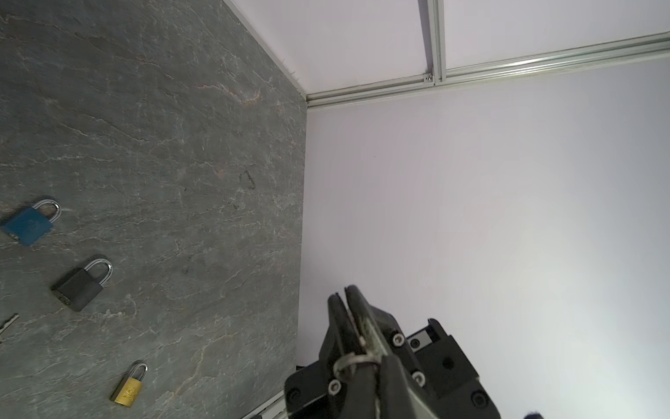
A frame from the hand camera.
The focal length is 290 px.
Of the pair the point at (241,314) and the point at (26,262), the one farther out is the point at (241,314).
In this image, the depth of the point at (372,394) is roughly 0.075 m.
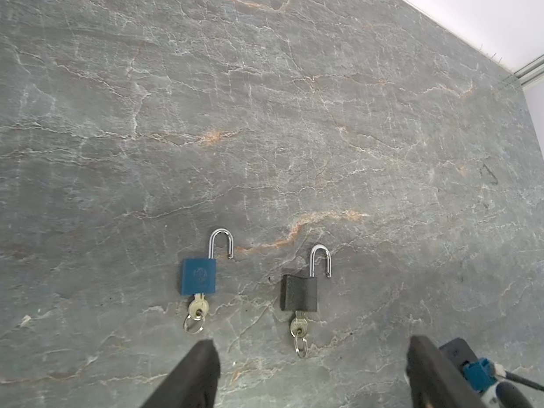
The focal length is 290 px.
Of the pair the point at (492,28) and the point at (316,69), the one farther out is the point at (492,28).
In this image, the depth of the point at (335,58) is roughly 0.381 m.
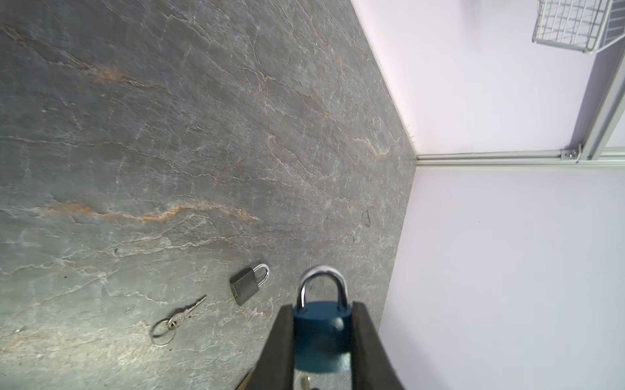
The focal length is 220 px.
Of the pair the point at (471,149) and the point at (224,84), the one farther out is the point at (471,149).
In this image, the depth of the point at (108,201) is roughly 0.183 m.
